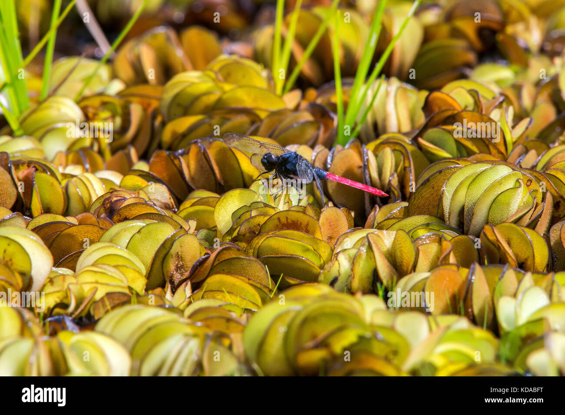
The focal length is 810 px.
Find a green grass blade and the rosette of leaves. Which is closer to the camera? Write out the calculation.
Green grass blade: at (337, 73), depth ≈ 27.0 cm
Rosette of leaves: at (325, 332), depth ≈ 17.5 cm
Comparison: 17.5 < 27.0
Answer: rosette of leaves
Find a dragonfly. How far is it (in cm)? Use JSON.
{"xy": [288, 164], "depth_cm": 22.9}
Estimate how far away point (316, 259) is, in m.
0.211
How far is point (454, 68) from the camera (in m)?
0.333
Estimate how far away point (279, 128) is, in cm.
26.9
